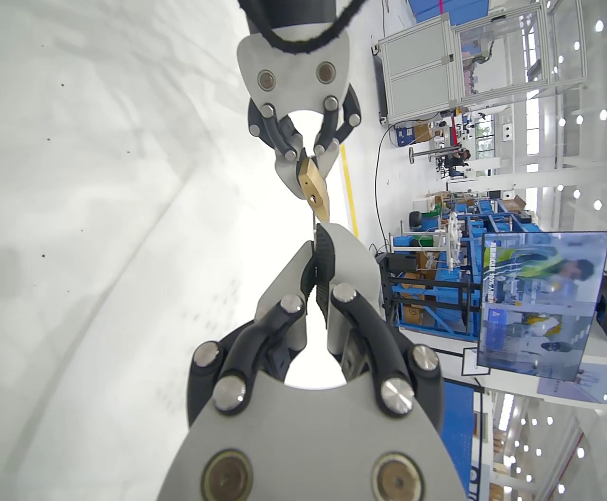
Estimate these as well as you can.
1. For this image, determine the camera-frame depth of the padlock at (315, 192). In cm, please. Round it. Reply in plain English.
It's about 19 cm away.
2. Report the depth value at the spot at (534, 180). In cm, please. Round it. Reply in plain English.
I'd say 528 cm.
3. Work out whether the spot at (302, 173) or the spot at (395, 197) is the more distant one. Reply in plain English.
The spot at (395, 197).
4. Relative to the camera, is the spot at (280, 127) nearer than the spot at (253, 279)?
yes
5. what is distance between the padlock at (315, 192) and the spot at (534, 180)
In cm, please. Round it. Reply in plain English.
Estimated: 778 cm.
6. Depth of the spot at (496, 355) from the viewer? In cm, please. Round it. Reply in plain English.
About 203 cm.
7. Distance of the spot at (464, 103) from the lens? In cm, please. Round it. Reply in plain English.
The spot at (464, 103) sits about 228 cm away.
